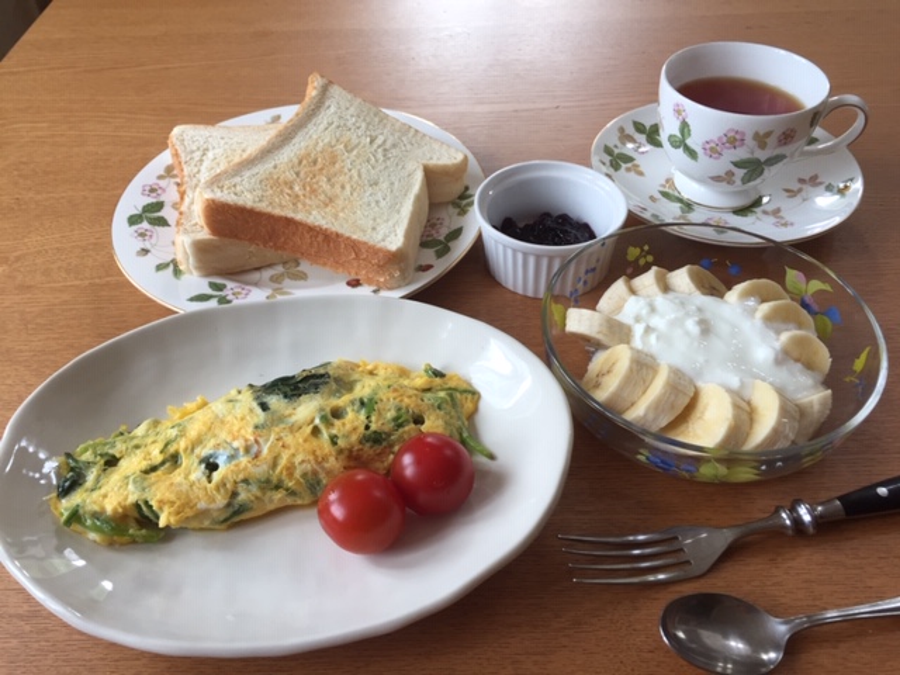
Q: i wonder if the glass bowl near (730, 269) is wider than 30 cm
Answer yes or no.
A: no
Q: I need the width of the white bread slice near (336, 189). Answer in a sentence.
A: That'd be about 13.8 cm.
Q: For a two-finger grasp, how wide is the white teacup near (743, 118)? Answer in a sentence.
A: It measures about 10.1 cm.
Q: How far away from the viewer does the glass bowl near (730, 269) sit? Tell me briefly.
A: Estimated at 57.3 cm.
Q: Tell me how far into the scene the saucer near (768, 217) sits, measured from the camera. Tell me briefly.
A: Somewhere near 60.4 cm.
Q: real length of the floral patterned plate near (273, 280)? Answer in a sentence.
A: I make the floral patterned plate near (273, 280) about 18.1 cm.
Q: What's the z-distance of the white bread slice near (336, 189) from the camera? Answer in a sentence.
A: The depth is 61.8 cm.
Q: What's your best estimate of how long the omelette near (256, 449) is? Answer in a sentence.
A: It's 18.0 cm long.
